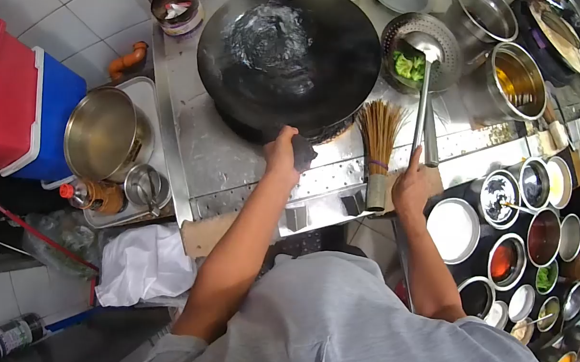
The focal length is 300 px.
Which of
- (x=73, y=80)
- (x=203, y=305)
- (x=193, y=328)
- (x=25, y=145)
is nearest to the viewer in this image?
(x=193, y=328)

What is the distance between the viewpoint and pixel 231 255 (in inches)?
17.49

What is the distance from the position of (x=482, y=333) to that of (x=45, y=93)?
1.201m

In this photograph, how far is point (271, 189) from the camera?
51.0 cm

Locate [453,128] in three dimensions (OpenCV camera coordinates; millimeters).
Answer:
(496, -154, 781)

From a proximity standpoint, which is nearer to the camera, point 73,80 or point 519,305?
point 519,305

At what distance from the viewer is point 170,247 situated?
3.918ft

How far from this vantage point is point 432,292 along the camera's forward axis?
17.88 inches

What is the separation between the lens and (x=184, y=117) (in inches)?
31.07

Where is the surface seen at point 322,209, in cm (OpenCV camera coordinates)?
(8.3, 7.4, 75.0)

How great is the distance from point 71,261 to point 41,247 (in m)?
0.191

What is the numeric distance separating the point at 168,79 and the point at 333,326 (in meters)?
0.820

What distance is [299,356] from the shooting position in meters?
0.234

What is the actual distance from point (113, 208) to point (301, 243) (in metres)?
0.881

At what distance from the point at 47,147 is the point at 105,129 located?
0.226 m

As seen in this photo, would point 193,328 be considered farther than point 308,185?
No

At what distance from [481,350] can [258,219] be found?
1.263 ft

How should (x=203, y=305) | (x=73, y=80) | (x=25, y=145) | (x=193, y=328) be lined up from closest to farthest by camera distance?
(x=193, y=328), (x=203, y=305), (x=25, y=145), (x=73, y=80)

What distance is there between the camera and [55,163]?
73.9cm

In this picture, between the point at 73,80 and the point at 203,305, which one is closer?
the point at 203,305

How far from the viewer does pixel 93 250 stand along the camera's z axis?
1.213 meters

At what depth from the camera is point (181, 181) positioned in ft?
2.563

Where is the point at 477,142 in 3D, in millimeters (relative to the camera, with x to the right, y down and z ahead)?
(589, -116, 781)
